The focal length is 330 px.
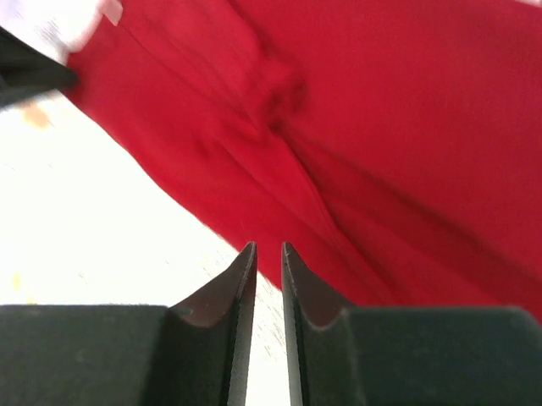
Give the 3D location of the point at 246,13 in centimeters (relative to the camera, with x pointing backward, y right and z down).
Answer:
(-26.4, -2.0, -15.5)

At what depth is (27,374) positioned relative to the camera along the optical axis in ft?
0.099

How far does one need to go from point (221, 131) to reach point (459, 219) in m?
0.179

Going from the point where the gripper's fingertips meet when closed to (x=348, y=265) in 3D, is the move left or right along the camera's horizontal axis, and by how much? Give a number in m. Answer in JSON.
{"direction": "right", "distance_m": 0.050}

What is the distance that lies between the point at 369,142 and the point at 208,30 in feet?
0.551

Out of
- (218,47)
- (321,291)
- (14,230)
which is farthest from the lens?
(14,230)

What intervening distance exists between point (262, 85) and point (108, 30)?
216mm

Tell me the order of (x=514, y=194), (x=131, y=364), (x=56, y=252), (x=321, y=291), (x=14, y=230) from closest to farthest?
(x=131, y=364), (x=321, y=291), (x=514, y=194), (x=56, y=252), (x=14, y=230)

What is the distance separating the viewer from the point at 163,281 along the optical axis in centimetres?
29.9

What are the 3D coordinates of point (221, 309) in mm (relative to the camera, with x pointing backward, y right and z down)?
(-76, -11, 24)

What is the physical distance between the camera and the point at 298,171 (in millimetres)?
228

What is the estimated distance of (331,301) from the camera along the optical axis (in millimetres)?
82

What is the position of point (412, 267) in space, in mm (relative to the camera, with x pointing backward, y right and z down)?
(-194, 82, 36)

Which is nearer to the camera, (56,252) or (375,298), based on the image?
(375,298)

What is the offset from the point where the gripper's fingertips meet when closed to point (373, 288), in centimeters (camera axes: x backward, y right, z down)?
(-5.5, 6.4, 3.1)

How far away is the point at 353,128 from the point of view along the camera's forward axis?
0.706ft

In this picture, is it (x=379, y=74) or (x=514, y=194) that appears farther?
(x=379, y=74)

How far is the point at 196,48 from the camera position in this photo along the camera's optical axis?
0.283 metres

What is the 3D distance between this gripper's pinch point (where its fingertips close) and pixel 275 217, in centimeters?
9.0

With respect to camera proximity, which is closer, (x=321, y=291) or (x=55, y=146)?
(x=321, y=291)

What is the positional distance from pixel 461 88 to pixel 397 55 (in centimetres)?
4.4

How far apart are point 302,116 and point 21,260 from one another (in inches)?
15.91

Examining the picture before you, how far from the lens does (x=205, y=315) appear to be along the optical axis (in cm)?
7.2

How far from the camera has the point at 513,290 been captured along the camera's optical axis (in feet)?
0.572

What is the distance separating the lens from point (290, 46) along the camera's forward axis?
9.55 inches

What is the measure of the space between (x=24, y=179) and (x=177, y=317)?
487 mm

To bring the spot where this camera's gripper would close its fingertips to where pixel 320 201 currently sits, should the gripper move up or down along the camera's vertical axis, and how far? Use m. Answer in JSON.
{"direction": "up", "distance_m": 0.022}
